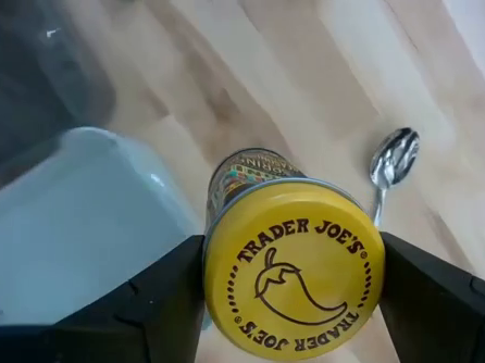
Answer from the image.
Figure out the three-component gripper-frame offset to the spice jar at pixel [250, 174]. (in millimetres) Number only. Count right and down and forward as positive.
-15, -16, 28
